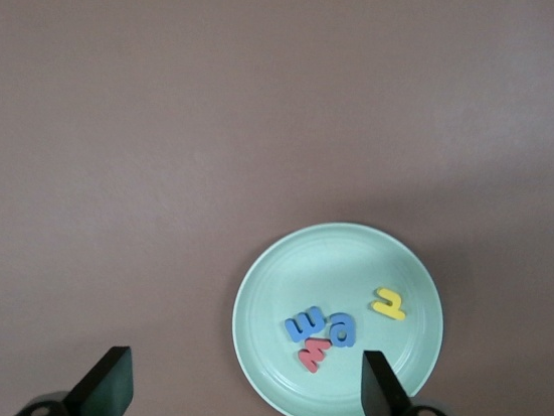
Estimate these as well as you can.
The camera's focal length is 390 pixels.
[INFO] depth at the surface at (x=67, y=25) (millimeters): 386
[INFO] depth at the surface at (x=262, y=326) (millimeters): 386
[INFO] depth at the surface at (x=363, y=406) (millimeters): 145
